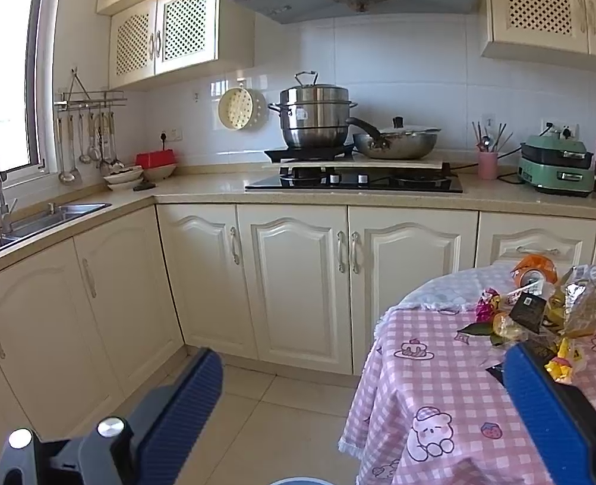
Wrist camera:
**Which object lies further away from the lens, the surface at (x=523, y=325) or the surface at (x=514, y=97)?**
surface at (x=514, y=97)

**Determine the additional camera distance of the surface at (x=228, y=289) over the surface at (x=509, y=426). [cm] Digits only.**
111

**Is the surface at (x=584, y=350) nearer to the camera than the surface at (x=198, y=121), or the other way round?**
surface at (x=584, y=350)

